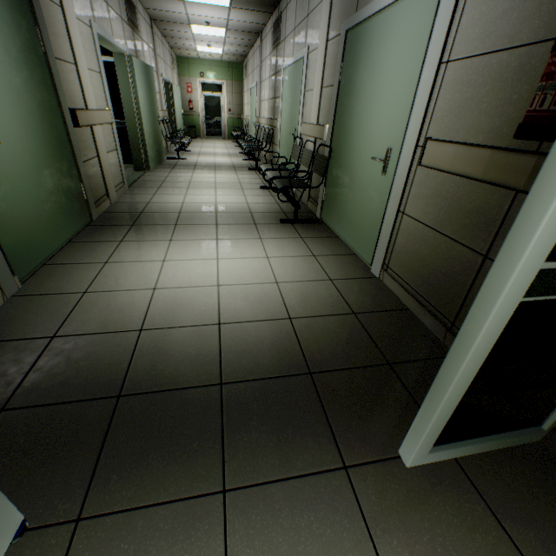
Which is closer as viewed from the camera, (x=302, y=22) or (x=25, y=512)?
(x=25, y=512)

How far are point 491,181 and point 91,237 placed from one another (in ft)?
11.5

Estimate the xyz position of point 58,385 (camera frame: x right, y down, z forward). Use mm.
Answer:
(-1124, 550, 1425)

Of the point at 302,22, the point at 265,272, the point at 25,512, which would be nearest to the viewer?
the point at 25,512

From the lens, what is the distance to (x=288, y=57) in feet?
17.6

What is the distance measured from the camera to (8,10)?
215cm

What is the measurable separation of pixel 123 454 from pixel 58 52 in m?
3.86

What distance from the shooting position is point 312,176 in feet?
14.3

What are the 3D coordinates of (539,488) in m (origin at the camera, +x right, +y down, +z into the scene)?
(1.08, 0.87, 1.15)

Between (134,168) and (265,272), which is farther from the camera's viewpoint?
(134,168)

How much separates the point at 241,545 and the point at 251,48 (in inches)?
507

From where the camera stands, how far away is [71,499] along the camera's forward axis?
1.02m

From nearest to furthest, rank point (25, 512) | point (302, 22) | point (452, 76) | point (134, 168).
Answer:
point (25, 512) < point (452, 76) < point (302, 22) < point (134, 168)

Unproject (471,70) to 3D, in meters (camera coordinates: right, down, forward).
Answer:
(1.12, -1.20, 1.61)

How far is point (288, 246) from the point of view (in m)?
3.13

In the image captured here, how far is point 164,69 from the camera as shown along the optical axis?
9273 mm

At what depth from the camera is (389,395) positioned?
1.49m

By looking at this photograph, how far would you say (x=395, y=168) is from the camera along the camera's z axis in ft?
7.54

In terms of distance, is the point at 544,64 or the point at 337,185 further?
the point at 337,185

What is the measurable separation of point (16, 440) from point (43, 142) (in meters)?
2.55

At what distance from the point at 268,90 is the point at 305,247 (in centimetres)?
635

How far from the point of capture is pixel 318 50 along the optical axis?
3.80 metres

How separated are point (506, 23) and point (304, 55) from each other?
12.4 feet
